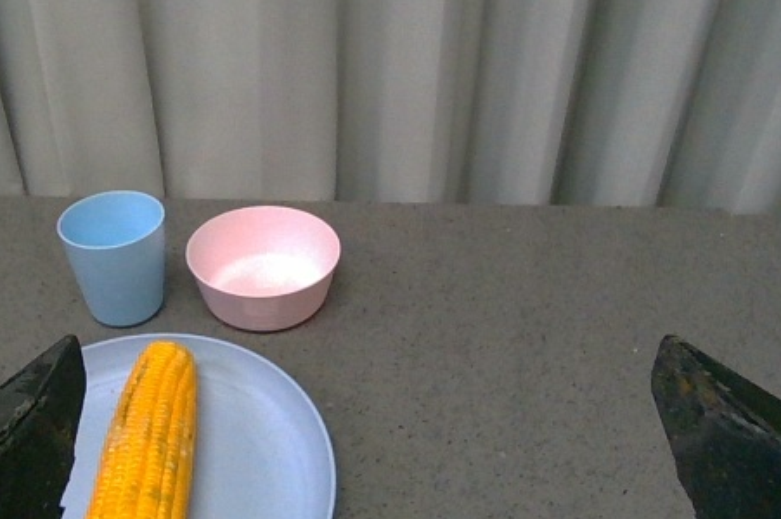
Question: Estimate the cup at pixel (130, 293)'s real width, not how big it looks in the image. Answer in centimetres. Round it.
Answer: About 7cm.

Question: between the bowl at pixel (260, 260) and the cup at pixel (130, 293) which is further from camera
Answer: The bowl.

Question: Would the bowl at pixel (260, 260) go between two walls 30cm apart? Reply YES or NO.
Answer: YES.

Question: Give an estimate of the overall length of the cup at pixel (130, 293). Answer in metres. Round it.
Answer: About 0.10m.

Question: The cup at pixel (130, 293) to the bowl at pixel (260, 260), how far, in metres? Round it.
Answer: About 0.12m.

